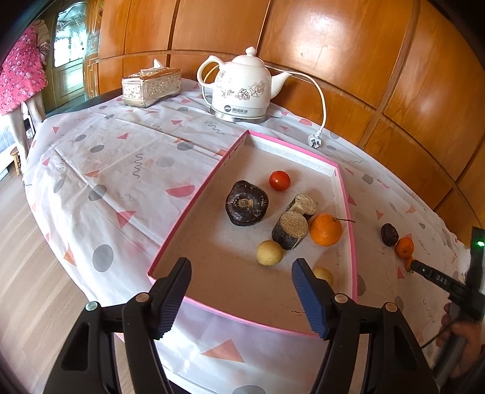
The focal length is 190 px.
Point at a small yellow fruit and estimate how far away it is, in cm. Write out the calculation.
Pixel: (268, 252)
Endpoints: (269, 240), (269, 265)
Size in the image = 265 - 240 = 25 px
True size ≈ 2.4 cm
Distance from the camera = focal length · true size / size in the image = 190 · 2.4 / 25 = 18.2 cm
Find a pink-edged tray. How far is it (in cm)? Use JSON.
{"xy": [229, 285], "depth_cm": 16.2}
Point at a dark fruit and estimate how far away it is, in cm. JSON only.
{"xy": [389, 235], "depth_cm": 24.5}
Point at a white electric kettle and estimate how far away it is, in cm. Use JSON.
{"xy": [245, 86], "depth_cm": 34.6}
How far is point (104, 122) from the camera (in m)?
0.337
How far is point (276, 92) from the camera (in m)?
0.391
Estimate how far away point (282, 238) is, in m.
0.191
